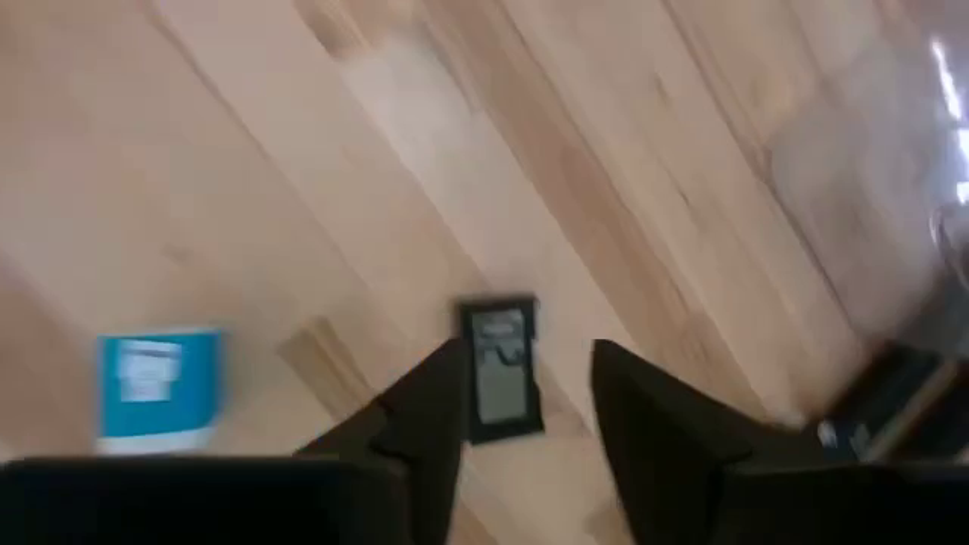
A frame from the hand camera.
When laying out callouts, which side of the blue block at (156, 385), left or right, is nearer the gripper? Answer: right
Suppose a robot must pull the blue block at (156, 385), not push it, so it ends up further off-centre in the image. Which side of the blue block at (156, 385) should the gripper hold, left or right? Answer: left
